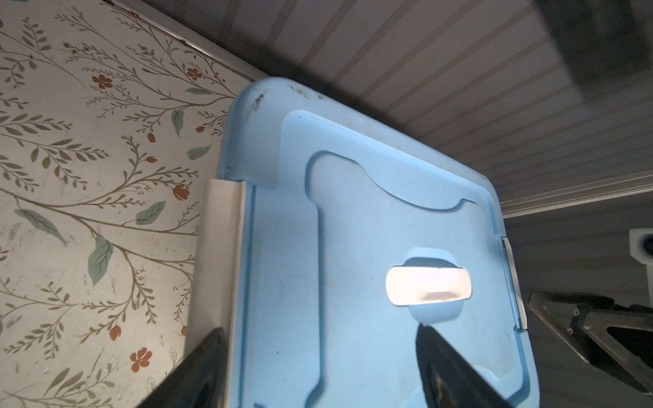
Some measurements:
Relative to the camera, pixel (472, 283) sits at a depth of 23 cm.
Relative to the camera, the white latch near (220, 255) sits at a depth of 10 cm.
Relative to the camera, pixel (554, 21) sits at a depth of 30 cm.
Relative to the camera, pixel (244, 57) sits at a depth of 37 cm.
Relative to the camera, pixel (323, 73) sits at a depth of 39 cm.
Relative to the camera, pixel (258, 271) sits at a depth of 11 cm.
